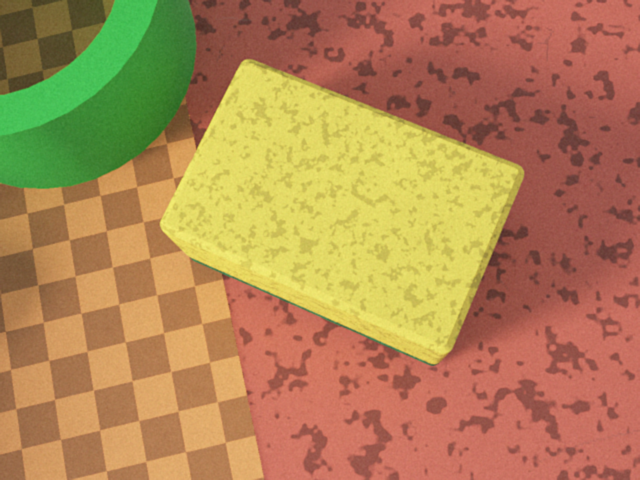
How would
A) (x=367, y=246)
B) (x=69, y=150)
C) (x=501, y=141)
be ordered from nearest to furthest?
1. (x=367, y=246)
2. (x=69, y=150)
3. (x=501, y=141)

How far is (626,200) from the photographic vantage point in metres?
0.260

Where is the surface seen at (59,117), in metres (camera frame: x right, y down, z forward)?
(-0.073, -0.034, 0.227)

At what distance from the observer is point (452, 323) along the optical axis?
0.213 meters

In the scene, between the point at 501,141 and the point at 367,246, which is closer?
the point at 367,246

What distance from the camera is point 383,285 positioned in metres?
0.217

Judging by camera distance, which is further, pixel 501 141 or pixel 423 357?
pixel 501 141

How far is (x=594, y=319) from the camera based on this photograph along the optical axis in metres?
0.252

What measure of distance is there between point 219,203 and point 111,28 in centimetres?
6.0

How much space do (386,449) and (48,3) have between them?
0.194 metres

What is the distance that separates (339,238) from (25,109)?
0.095 meters

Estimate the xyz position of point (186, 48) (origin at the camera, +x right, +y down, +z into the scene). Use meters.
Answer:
(-0.044, -0.063, 0.268)

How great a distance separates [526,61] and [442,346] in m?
0.114

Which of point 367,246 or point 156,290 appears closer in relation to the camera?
point 367,246

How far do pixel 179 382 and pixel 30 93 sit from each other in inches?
3.83

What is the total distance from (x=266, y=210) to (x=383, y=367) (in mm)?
66

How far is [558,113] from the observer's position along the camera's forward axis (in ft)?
0.881

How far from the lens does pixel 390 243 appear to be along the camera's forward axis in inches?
8.63

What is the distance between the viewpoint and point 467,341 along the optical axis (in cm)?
25.3

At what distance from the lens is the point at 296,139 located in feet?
0.748

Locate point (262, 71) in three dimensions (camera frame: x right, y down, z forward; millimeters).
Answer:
(-17, -48, 233)

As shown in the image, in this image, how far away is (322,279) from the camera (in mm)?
218

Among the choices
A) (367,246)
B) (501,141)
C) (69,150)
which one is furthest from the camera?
(501,141)
